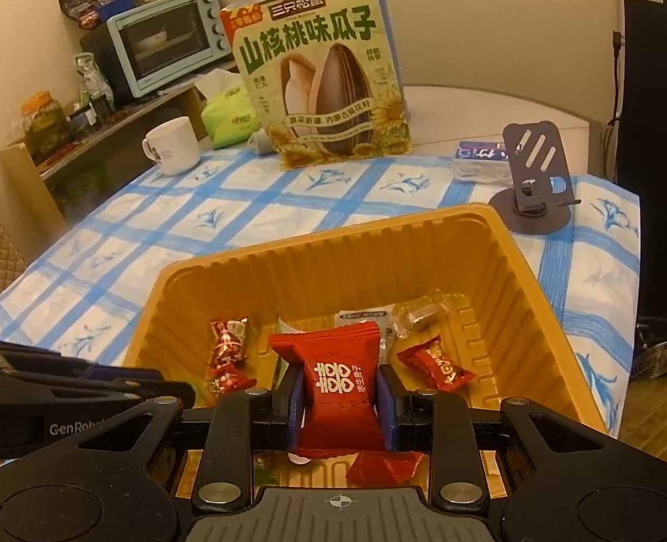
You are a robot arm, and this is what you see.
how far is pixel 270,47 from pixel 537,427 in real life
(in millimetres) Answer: approx. 513 mm
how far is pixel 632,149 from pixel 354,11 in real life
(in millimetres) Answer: approx. 596 mm
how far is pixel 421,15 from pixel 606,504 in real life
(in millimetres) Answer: approx. 1213 mm
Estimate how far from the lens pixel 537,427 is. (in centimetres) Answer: approx. 7.8 cm
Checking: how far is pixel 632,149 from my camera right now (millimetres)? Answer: approx. 621 mm
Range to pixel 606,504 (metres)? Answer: approx. 0.046 m
